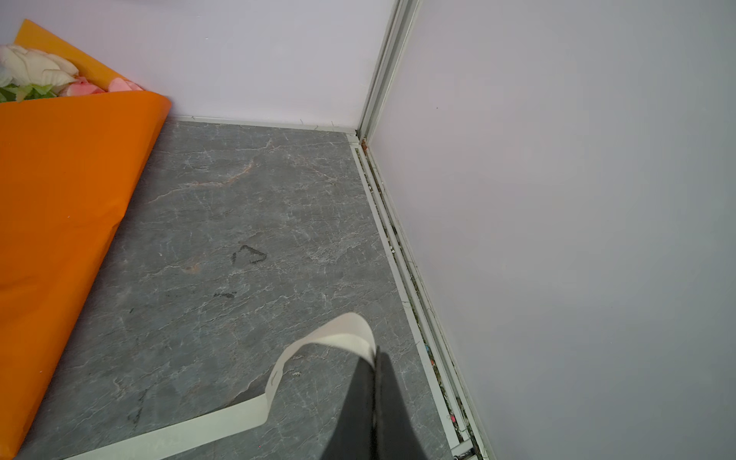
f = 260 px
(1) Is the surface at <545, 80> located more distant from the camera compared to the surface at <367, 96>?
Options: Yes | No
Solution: No
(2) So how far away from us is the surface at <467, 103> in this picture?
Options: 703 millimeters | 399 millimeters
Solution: 399 millimeters
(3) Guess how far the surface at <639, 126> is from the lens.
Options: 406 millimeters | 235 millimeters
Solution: 235 millimeters
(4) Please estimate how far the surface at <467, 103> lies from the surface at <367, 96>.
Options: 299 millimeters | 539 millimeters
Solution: 299 millimeters
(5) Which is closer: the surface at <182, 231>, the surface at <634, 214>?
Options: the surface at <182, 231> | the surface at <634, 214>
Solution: the surface at <634, 214>
